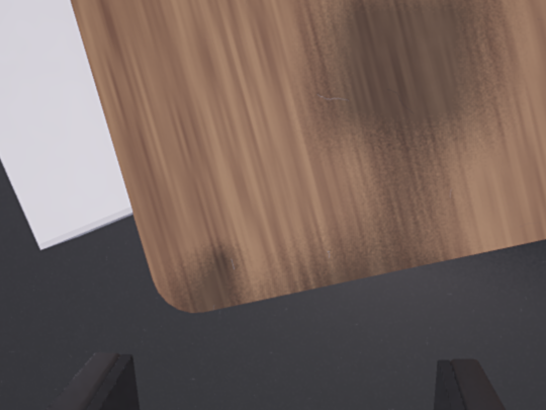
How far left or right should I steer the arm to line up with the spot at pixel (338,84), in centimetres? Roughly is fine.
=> Something like 1 cm to the right.
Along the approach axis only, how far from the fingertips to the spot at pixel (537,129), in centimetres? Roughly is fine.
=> 7 cm.
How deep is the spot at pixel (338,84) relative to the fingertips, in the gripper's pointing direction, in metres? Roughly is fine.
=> 0.08 m.
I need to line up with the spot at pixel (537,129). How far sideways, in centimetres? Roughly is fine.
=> It comes to 7 cm to the right.
